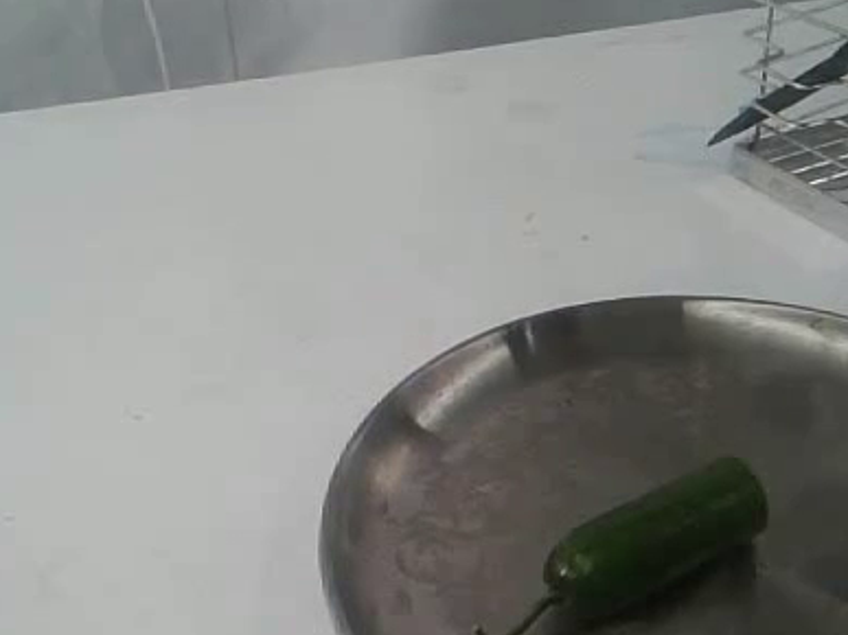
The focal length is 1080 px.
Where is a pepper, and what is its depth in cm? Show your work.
Position in the image: (638, 548)
Opposite edges: (598, 518), (639, 600)
Size in pixels = √((639 - 598)² + (600 - 518)²) = 92 px
Physical size ≈ 2.6 cm
Depth = focal length × physical size / size in pixels = 1080 × 2.6 / 92 = 30.5 cm
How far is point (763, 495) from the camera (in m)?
0.33
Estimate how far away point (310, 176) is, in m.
0.59
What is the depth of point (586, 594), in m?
0.30
